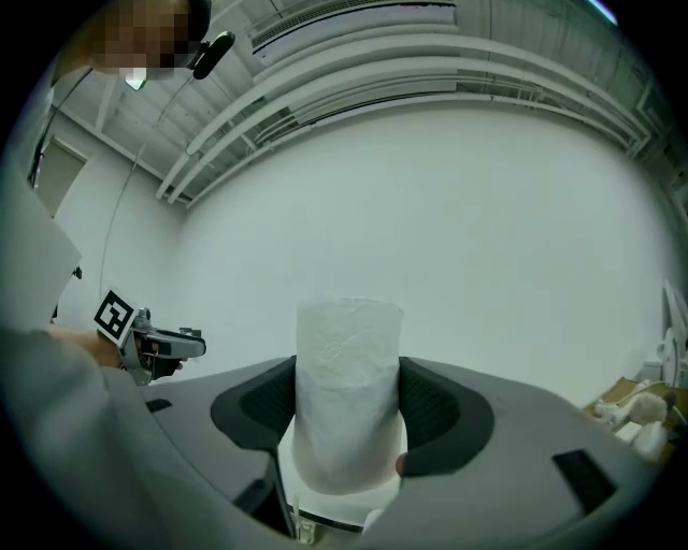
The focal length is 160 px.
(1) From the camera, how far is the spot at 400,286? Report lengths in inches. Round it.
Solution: Around 22in
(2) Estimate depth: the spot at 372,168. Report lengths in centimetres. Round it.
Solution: Around 74cm
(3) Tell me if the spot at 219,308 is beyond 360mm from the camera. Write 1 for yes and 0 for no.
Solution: 1
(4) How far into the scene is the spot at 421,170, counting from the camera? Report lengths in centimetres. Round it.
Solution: Around 65cm
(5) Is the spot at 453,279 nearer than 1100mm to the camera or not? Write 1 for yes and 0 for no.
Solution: 1
